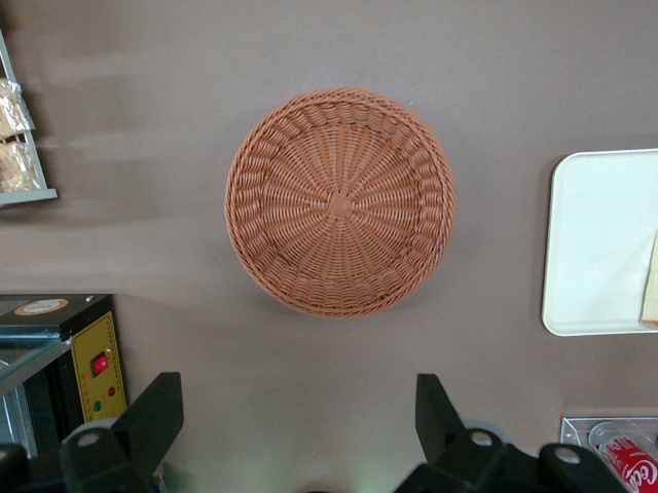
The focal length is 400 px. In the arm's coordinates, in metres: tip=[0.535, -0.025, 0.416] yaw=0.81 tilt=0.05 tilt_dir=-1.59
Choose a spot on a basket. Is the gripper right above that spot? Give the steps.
Basket: pixel (339, 205)
Spot straight below the gripper: (332, 232)
Offset right in the image ≈ 0.011 m
Offset up in the image ≈ 0.037 m
Image right, in the arm's axes = (cos(yaw), sin(yaw)) = (cos(0.81), sin(0.81)) = (0.689, 0.724)
Image up, in the arm's axes = (-sin(yaw), cos(yaw)) = (-0.724, 0.689)
Move = offset right × image right + offset up × image up = 0.011 × (0.689, 0.724) + 0.037 × (-0.724, 0.689) = (-0.019, 0.033) m
New position = tip + move = (0.535, -0.025) + (-0.019, 0.033) = (0.516, 0.008) m
Length of the move = √((-0.019)² + 0.033²) = 0.038 m
Lined up (within 0.02 m)? 0.038 ≥ 0.02, so no
